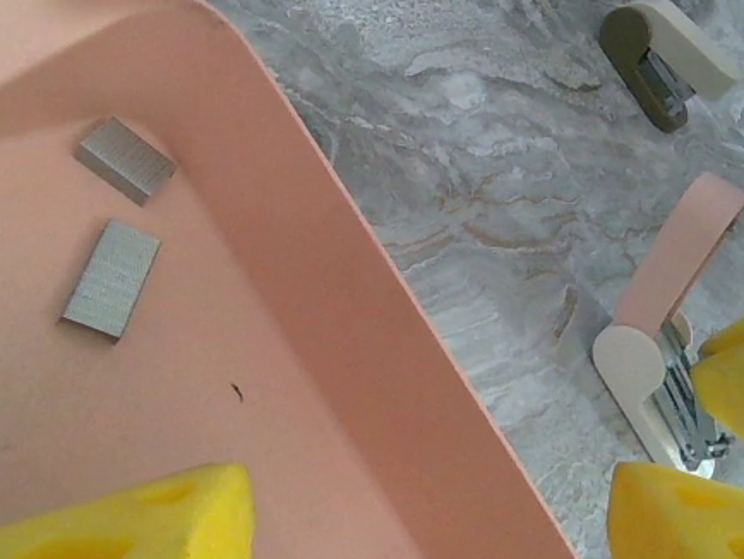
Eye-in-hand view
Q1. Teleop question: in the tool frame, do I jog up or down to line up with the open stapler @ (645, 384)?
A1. Down

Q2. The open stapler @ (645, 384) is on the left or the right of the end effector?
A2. Right

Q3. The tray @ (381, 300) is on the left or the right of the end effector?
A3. Left

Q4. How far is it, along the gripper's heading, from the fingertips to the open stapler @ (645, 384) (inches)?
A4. 4.7 in

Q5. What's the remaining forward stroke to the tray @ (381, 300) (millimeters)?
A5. 61 mm

